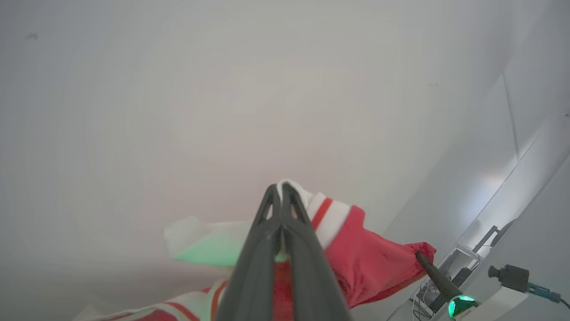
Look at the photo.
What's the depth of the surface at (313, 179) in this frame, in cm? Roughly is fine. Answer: 44 cm
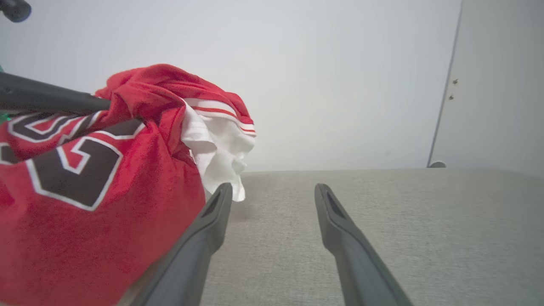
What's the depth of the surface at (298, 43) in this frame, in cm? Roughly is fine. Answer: 49 cm
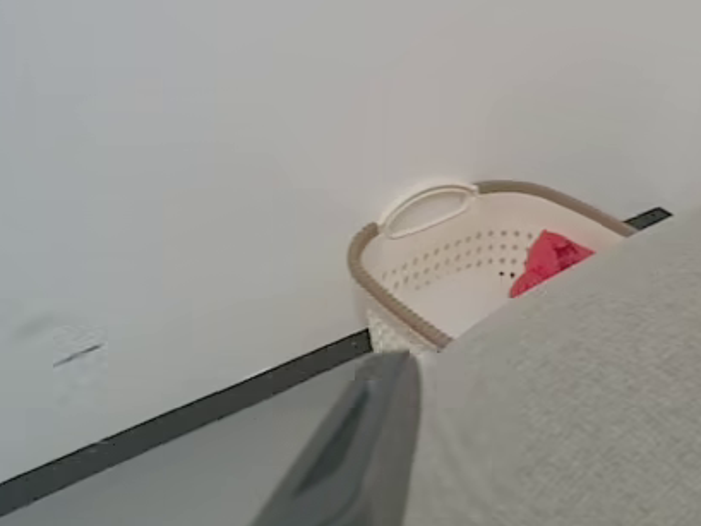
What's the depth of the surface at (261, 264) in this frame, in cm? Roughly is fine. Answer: 76 cm
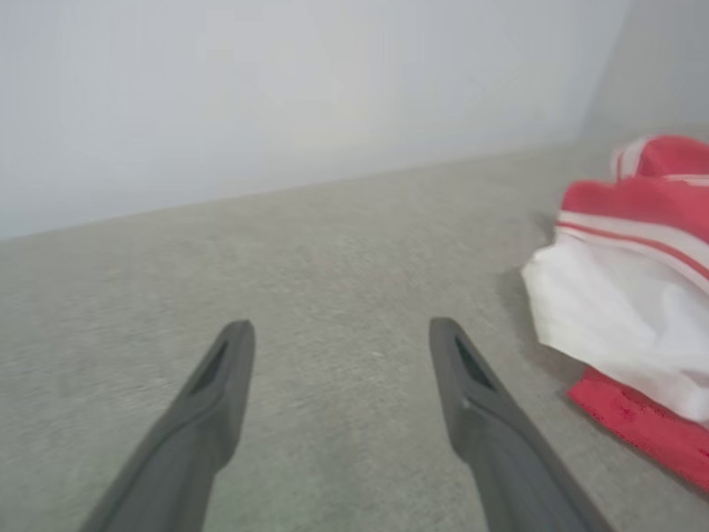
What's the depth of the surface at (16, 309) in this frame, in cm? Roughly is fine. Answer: 23 cm
